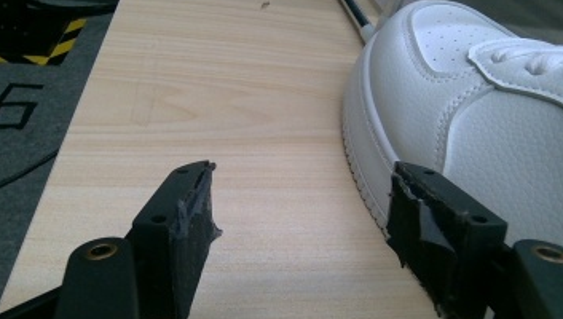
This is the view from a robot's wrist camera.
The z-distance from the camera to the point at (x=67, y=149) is 155 mm.
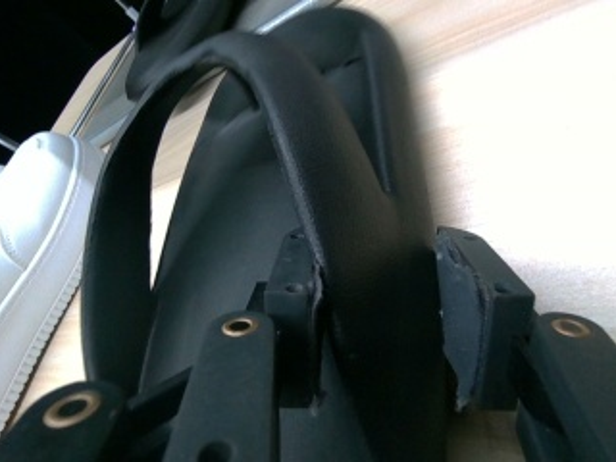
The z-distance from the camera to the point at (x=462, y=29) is 166 mm.
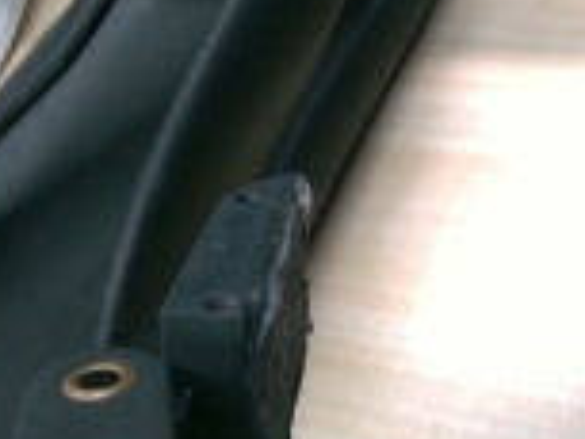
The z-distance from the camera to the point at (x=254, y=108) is 175 mm.
